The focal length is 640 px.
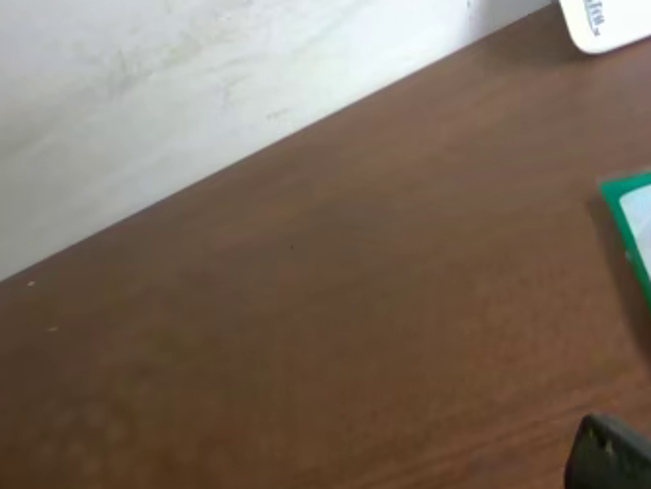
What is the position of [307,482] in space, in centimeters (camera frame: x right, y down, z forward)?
(-0.9, 11.0, 29.8)

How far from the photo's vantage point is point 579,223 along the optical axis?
0.358 meters

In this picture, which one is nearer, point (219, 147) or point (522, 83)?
point (522, 83)

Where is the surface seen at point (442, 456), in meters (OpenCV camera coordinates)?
(0.049, 0.090, 0.282)

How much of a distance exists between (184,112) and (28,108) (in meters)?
0.151

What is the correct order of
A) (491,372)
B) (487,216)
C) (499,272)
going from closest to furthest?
(491,372), (499,272), (487,216)

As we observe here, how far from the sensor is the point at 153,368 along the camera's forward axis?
16.56 inches

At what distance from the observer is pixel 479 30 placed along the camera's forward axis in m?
0.591

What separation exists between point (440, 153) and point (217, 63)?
0.229 m

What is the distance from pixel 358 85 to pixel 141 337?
1.014 feet

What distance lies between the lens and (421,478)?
27.8cm

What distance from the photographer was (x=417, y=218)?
1.394 ft

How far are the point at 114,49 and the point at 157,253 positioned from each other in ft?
0.626

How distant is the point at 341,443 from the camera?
1.014ft

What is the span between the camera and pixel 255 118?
60.5cm

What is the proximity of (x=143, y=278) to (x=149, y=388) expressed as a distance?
0.143 meters

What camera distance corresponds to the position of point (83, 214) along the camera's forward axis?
0.633 metres

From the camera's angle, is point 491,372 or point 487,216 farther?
point 487,216

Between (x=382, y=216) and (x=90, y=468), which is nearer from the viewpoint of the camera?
(x=90, y=468)

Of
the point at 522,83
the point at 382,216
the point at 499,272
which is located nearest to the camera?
the point at 499,272

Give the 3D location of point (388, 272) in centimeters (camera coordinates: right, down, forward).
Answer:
(3.6, 1.7, 39.4)

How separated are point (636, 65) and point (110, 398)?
0.413 metres

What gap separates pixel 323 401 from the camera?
0.334m
